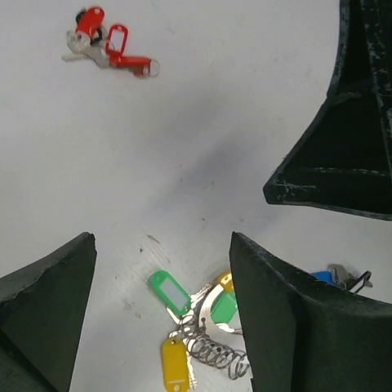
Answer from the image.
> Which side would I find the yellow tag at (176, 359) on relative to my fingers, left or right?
right
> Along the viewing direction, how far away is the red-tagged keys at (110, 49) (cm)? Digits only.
37.3
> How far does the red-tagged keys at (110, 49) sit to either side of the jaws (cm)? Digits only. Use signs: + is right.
-6.6
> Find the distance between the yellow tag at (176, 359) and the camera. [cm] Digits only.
28.6
